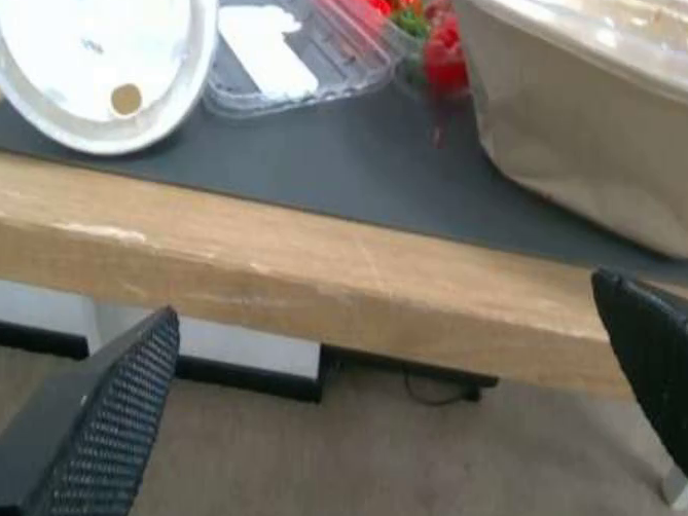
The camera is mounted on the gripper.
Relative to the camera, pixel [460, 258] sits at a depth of 7.7 in.
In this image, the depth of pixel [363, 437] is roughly 41.1 in.
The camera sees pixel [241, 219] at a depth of 7.4 in.
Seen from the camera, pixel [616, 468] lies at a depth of 43.0 in.
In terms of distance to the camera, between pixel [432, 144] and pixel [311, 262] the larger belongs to pixel [432, 144].
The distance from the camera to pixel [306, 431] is 40.5 in.
